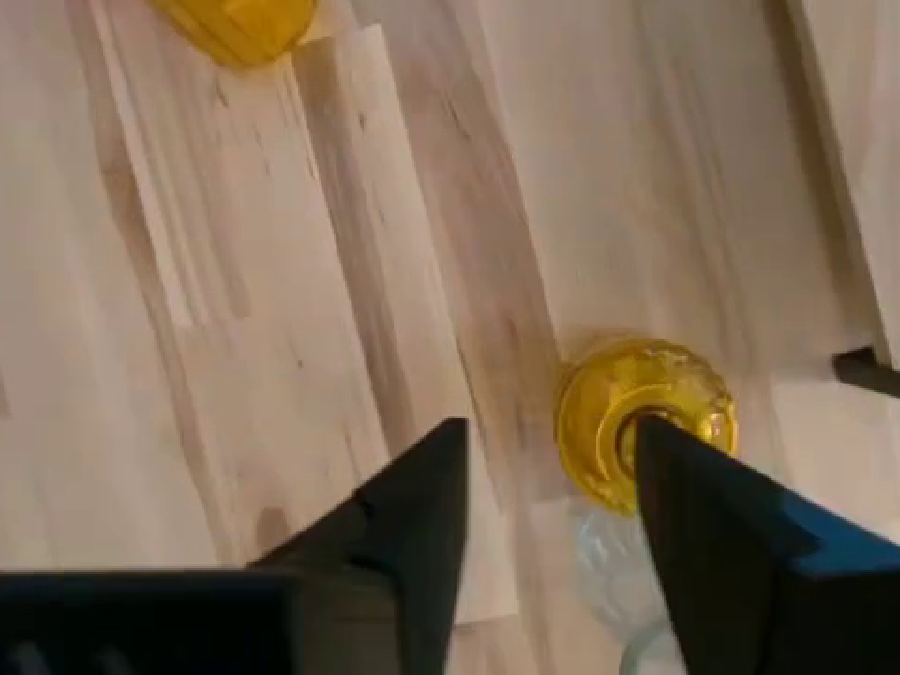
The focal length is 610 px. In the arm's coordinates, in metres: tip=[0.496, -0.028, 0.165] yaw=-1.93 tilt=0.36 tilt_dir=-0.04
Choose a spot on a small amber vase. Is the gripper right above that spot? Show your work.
Small amber vase: at (640, 375)
Where the gripper would land: (563, 372)
Offset right in the picture: about 0.025 m
Offset up in the picture: about 0.005 m
Picture right, in the arm's axes = (cos(yaw), sin(yaw)) = (cos(-1.93), sin(-1.93)) = (-0.352, -0.936)
Picture up, in the arm's axes = (-sin(yaw), cos(yaw)) = (0.936, -0.352)
Move = offset right * picture right + offset up * picture up = 0.025 * (-0.352, -0.936) + 0.005 * (0.936, -0.352) = (-0.004, -0.025) m
Target = tip + move = (0.496, -0.028) + (-0.004, -0.025) = (0.492, -0.053) m
Distance to move = sqrt((-0.004)^2 + (-0.025)^2) = 0.025 m
Lined up (within 0.02 m)? 0.025 >= 0.02, so no
